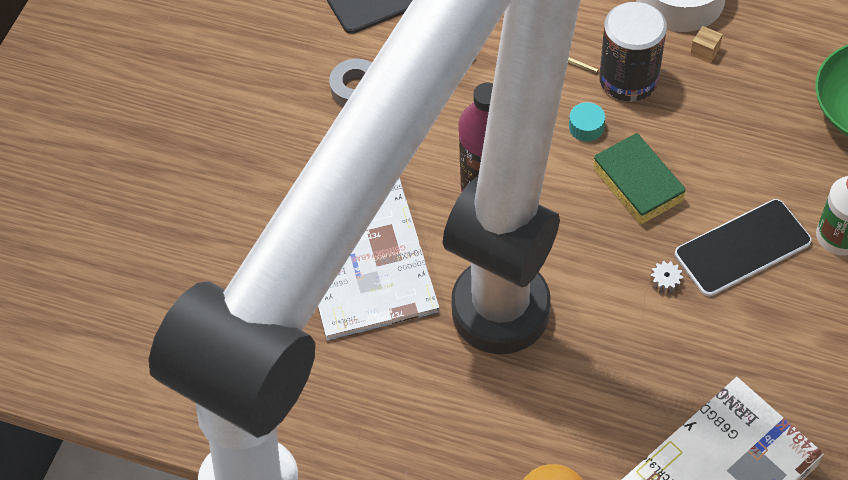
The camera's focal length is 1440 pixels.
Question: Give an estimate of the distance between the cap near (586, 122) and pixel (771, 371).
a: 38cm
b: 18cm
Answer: a

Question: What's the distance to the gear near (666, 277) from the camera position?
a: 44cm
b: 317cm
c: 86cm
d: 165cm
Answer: d

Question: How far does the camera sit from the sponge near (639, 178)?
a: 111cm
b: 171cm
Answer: b

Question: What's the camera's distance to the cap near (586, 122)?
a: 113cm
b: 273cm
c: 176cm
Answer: c

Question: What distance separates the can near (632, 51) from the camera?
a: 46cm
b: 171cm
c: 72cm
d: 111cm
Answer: b

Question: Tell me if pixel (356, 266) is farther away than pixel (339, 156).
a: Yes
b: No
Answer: a

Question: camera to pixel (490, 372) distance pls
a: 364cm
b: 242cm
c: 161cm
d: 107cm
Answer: c

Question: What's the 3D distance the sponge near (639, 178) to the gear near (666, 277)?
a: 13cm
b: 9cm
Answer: a

